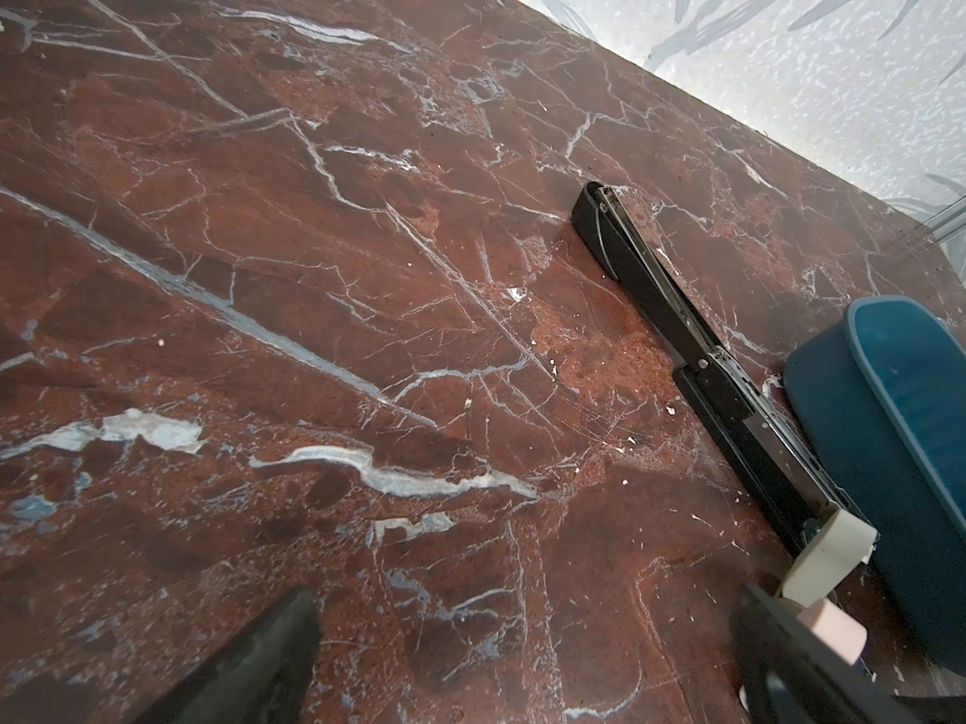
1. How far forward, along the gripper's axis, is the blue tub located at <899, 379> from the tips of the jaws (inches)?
About 10.4 in.
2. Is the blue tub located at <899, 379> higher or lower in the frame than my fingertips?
Higher.
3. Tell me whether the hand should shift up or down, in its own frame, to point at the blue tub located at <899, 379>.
Down.
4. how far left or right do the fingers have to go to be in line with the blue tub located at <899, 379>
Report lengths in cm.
33.9 cm to the right.
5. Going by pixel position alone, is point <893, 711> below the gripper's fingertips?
Yes.
